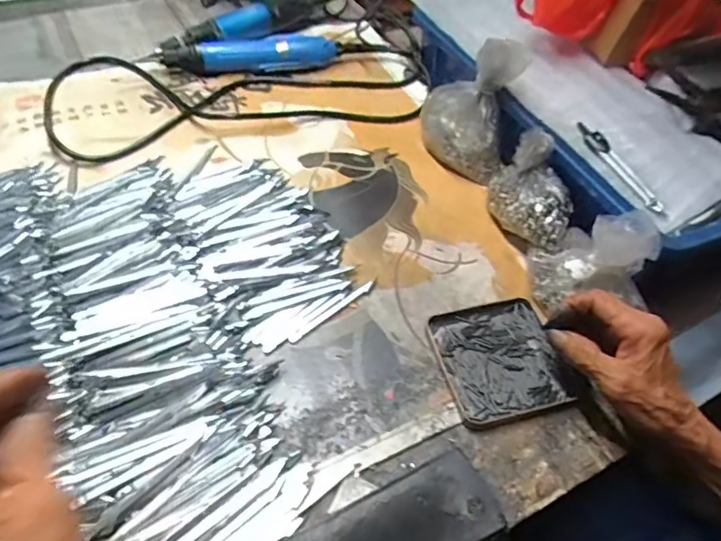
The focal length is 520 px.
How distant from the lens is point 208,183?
1.706 feet

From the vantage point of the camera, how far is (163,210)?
0.474 meters

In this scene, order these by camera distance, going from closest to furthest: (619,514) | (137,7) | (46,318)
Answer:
(46,318)
(619,514)
(137,7)

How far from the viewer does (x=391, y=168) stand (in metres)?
0.560

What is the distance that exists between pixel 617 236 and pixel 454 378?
15.7cm

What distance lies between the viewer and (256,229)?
18.23 inches

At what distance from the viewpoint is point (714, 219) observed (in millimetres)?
426

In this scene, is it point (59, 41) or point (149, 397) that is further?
point (59, 41)

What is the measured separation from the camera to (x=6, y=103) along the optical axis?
591 millimetres

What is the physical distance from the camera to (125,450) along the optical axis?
32.7cm

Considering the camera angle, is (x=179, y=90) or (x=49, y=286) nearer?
(x=49, y=286)

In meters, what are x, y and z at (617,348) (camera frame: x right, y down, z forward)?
(0.181, 0.055, 0.364)

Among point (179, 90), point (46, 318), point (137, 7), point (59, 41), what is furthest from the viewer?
point (137, 7)

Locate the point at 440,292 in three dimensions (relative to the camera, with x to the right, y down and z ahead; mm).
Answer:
(70, 20, 457)

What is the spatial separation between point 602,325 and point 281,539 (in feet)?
0.845

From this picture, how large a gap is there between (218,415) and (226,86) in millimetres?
460

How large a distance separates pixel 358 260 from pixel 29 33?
0.602 m

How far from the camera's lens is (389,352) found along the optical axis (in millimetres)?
415

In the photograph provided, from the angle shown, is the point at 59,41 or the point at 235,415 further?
the point at 59,41

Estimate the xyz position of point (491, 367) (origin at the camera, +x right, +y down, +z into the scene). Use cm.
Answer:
(10.4, 7.7, 41.1)

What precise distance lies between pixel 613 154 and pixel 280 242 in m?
0.306

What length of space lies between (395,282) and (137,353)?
216mm

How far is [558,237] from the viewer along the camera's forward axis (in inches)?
17.84
